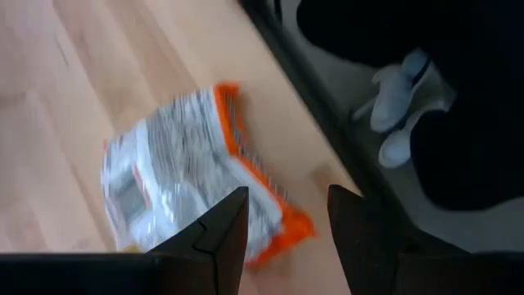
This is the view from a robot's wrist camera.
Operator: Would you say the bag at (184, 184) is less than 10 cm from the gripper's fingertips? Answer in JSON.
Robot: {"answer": true}
